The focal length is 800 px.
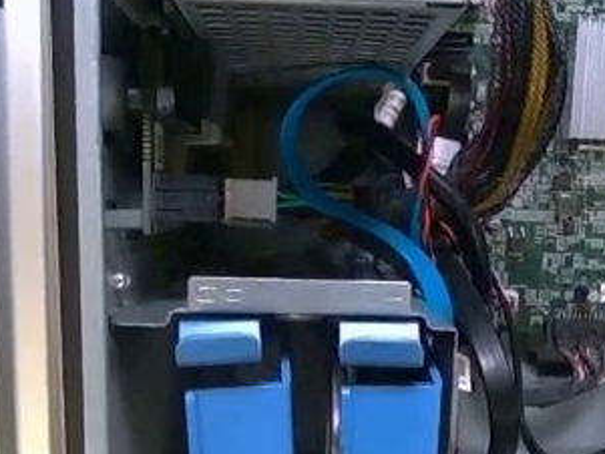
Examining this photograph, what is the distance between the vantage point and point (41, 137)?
0.312 m

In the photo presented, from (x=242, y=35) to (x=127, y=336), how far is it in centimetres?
6.8

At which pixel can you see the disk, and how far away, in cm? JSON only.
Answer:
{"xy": [392, 416], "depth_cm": 15.7}

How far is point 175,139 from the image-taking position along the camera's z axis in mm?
181

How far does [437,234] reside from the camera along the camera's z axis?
224 mm

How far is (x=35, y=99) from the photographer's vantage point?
0.312 meters

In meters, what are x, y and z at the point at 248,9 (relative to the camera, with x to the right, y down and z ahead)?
(-0.010, -0.039, 0.152)

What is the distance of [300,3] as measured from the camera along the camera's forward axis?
0.146 metres

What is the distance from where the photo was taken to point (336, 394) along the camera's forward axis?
0.522 ft

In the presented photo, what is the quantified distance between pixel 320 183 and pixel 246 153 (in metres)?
0.024

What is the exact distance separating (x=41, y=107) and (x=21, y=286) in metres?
0.068

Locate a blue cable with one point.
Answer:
(384, 232)

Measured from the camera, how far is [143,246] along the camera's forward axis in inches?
6.83

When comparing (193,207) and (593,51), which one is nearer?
(193,207)

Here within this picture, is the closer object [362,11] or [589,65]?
[362,11]

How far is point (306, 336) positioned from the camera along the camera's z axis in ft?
0.543

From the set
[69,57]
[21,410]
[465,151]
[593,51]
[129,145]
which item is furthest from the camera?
[21,410]

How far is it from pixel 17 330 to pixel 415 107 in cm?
19.1

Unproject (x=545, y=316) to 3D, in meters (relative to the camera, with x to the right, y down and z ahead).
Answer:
(0.091, 0.033, 0.292)
